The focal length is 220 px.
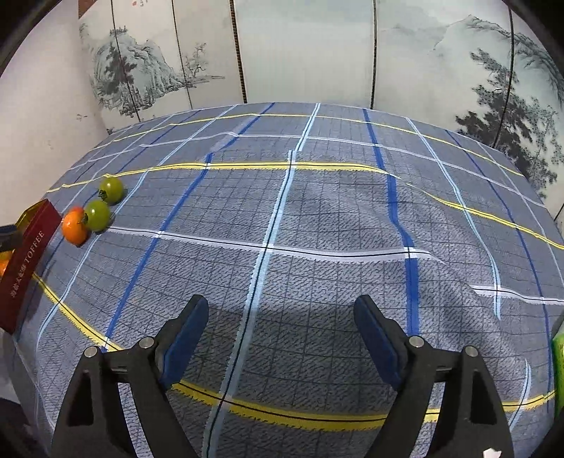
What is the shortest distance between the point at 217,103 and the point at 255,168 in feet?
2.890

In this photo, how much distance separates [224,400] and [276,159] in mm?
222

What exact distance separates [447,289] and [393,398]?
0.245 ft

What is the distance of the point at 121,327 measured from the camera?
0.119 meters

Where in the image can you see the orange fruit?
[73, 226]

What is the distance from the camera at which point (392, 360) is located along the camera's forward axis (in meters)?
0.062

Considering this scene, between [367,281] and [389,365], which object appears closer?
[389,365]

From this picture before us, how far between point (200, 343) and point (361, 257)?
4.76 inches

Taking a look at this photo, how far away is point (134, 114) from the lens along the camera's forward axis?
3.524ft

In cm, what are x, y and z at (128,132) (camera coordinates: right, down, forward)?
(-47.6, -33.4, 49.1)

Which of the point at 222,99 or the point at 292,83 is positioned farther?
the point at 222,99

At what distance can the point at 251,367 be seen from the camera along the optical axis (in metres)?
0.105

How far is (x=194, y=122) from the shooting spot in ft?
1.321

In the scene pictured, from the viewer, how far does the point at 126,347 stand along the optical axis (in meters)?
0.109

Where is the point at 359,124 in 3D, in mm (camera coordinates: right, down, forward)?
(140, -203, 327)

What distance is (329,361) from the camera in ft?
0.340

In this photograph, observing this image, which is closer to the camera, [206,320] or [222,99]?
[206,320]

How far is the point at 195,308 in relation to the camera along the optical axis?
9.5cm
